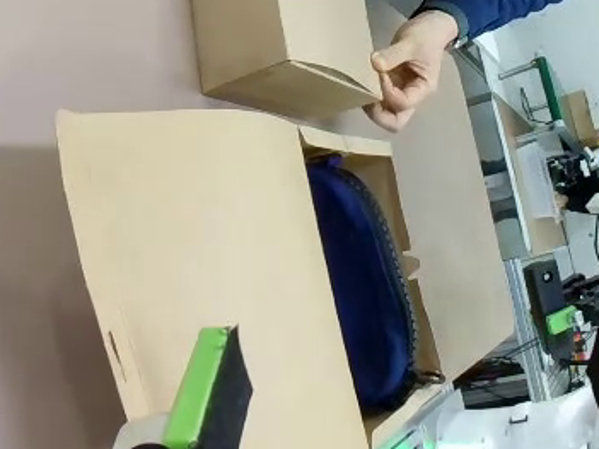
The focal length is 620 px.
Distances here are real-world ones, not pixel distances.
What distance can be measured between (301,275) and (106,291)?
15.7 cm

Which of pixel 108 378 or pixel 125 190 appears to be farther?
pixel 108 378

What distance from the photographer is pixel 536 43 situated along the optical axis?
12.172 ft

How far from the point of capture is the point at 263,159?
396mm

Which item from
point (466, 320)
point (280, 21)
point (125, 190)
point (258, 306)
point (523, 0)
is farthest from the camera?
point (466, 320)

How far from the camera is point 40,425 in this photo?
0.31 meters

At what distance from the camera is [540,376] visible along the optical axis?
2.40 metres

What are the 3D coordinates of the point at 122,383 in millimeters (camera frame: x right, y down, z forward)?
(-81, 72, 267)

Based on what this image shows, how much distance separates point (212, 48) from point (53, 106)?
16.2 cm

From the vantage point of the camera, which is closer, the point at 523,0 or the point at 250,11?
the point at 250,11

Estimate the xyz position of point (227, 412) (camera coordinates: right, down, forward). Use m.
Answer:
(-0.015, 0.039, 0.124)

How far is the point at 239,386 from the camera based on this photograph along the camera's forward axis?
0.441 feet

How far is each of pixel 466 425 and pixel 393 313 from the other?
0.72 meters

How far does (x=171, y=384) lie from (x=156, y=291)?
0.05m

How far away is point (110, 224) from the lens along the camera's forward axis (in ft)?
0.95

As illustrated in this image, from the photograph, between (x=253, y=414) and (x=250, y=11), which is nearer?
(x=253, y=414)

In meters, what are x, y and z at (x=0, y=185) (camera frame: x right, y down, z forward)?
(-0.169, -0.019, 0.323)

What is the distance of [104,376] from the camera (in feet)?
1.19

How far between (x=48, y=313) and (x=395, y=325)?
0.936 ft

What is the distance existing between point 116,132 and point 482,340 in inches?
33.27

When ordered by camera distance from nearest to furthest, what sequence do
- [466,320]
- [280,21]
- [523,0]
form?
[280,21], [523,0], [466,320]

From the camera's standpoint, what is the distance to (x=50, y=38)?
14.43 inches

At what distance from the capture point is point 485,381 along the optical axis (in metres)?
2.73
